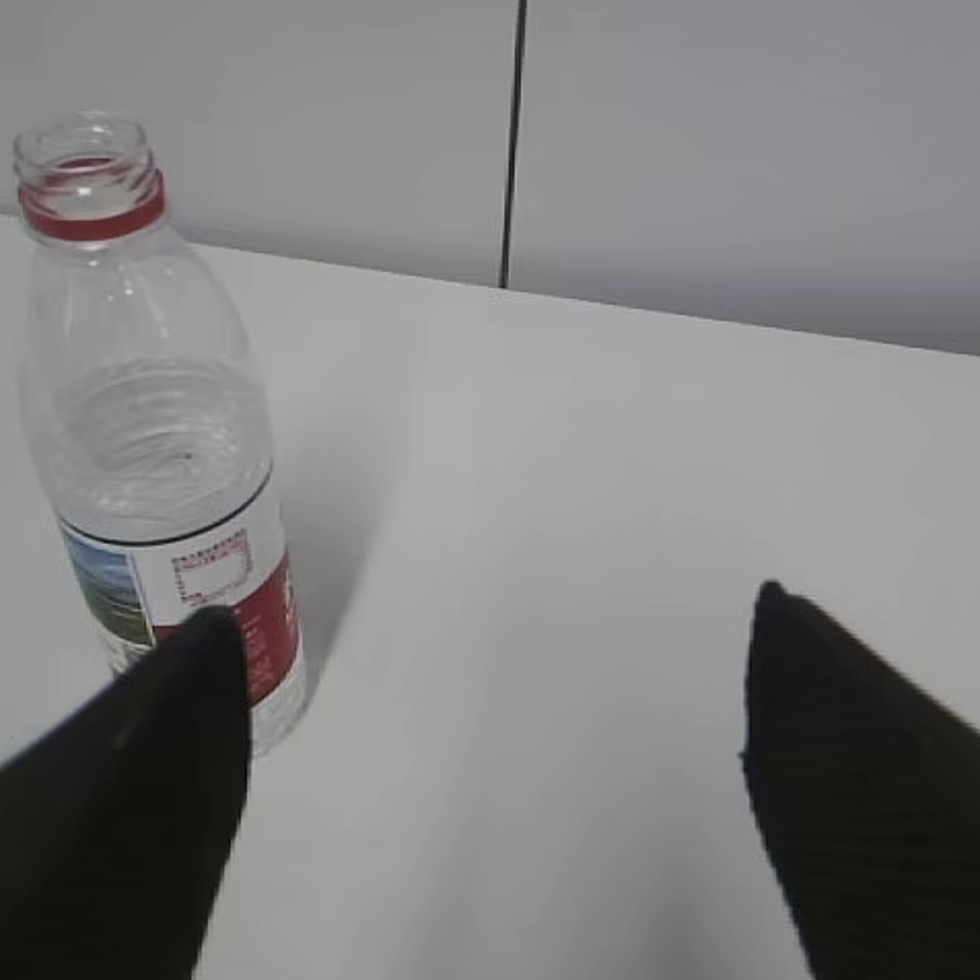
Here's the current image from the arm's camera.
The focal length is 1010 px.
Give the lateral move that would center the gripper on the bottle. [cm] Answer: 8.8cm left
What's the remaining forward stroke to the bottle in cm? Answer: Roughly 14.4cm
